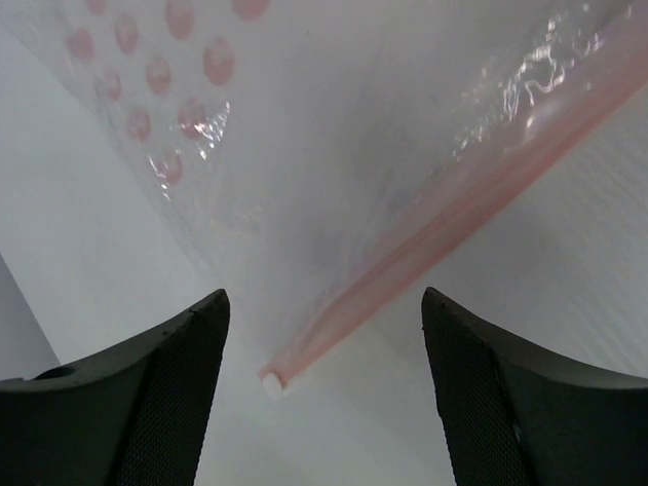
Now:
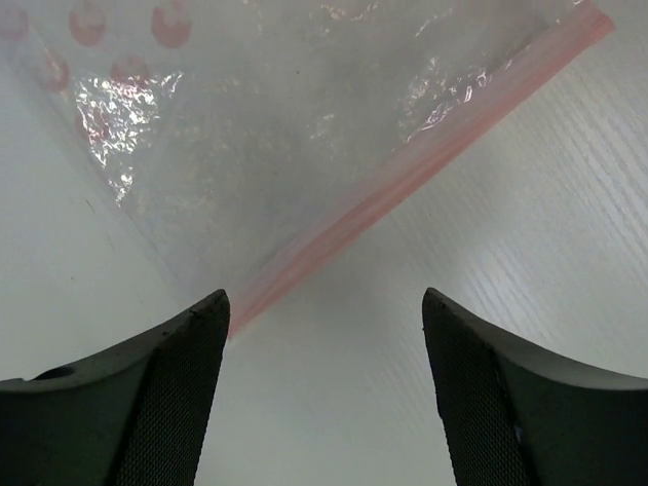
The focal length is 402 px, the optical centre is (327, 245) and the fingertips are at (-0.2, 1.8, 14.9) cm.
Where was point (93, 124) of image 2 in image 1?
[170, 167]
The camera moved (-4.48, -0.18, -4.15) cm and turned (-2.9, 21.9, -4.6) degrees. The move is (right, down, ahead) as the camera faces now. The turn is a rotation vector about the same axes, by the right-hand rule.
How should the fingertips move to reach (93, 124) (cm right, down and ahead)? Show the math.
Match in image 1: (170, 167)
Lens distortion: small
Corrected for the turn = (170, 167) rotated by (2.9, -21.9, 4.6) degrees = (-44, 97)
Disparity in x = -44 - 93 = -137 px
Pixels from centre = -44 - 327 = -371 px
Depth = (focal length × move right - pixels from centre × move ahead) / disparity = (402 × (-4.48) - (-371) × (-4.15)) / (-137) = (-1800.96 - 1539.65) / (-137) = -3340.61 / (-137) = 24.4 cm
Right of the camera = (x - centre x) × depth / focal length = (93 - 327) × 24.4 / 402 = -14.2 cm
Down from the camera = (y - centre y) × depth / focal length = (124 - 245) × 24.4 / 402 = -7.3 cm
Offset = (right, down, depth) - fingertips = (-14.2, -7.3, 24.4) - (-0.2, 1.8, 14.9) = (-14.0, -9.1, 9.5) cm
If I closed now, would that point be between the fingertips? no
